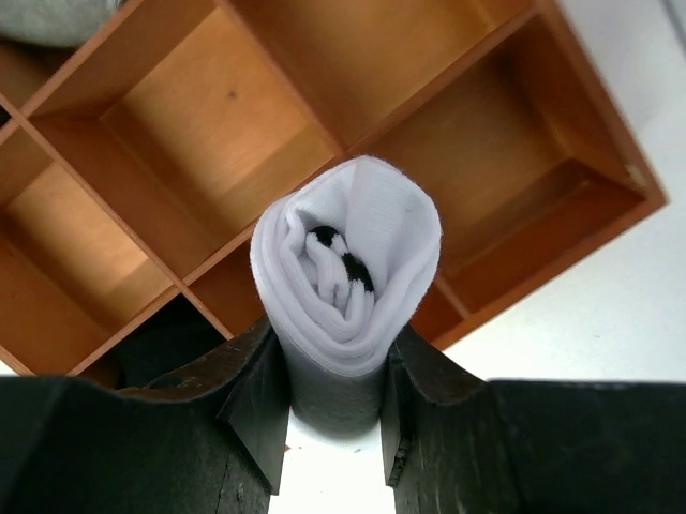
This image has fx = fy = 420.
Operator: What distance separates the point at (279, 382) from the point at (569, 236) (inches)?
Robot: 6 in
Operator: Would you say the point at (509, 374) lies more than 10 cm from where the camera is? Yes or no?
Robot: yes
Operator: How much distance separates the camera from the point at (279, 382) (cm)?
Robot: 7 cm
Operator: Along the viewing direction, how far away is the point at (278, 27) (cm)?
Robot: 18 cm
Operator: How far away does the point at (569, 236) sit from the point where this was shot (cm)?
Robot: 18 cm
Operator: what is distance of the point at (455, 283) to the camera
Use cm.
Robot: 21 cm
